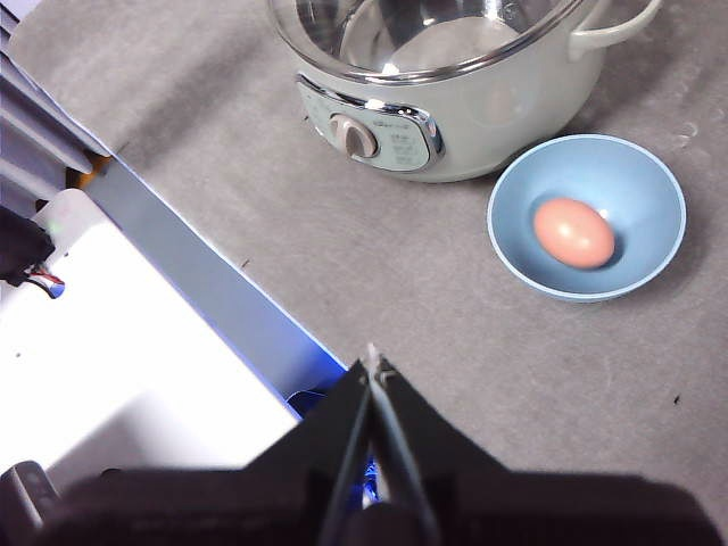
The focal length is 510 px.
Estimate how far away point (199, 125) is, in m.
0.54
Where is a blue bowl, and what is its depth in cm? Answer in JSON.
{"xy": [643, 216], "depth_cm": 36.1}
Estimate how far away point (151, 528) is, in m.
0.05
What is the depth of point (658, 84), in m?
0.42
